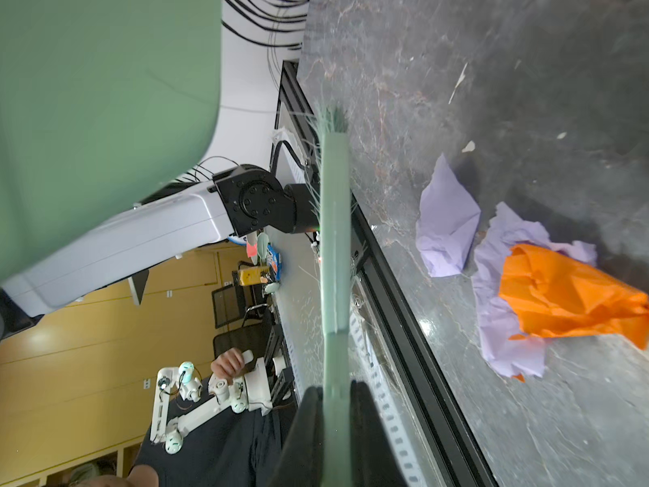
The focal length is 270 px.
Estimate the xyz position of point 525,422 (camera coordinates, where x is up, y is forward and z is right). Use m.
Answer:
(-0.109, 0.173, 0.131)

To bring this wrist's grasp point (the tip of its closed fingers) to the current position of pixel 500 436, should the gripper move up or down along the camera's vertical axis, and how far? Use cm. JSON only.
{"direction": "down", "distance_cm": 7.9}

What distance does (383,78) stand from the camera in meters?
0.27

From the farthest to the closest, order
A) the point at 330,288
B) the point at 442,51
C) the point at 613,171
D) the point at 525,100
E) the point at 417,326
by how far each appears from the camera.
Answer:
the point at 417,326, the point at 442,51, the point at 525,100, the point at 613,171, the point at 330,288

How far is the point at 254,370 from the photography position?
0.95m

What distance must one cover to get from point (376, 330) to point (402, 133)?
201 mm

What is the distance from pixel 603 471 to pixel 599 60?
0.639 ft

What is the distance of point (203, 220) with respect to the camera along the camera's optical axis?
0.30 m

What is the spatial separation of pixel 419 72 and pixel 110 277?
13.64 inches

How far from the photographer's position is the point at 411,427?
276mm

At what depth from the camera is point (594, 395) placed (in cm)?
13.9

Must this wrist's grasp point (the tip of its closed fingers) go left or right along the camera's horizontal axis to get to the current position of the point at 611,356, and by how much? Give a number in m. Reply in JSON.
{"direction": "right", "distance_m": 0.143}

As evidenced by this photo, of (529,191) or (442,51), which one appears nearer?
(529,191)

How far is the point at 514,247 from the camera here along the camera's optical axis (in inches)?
6.36

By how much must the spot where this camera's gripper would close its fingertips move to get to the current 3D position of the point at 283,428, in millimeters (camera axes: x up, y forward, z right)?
(-554, 864, -143)

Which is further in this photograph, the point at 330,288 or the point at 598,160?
the point at 598,160

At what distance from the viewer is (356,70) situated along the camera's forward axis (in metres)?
0.31

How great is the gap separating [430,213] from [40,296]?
36.1 cm

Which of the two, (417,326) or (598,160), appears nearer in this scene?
(598,160)

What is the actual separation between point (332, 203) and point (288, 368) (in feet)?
2.24

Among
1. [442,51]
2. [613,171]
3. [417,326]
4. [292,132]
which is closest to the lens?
[613,171]

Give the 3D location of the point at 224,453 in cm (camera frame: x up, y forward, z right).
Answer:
(-67.4, 95.1, -34.0)

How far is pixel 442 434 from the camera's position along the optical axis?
23.9cm

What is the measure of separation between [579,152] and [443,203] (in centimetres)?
8.9

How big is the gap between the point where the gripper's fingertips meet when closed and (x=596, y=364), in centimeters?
14.8

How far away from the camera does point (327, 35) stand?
366 mm

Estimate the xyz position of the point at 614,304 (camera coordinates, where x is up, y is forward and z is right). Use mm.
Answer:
(-26, 118, 131)
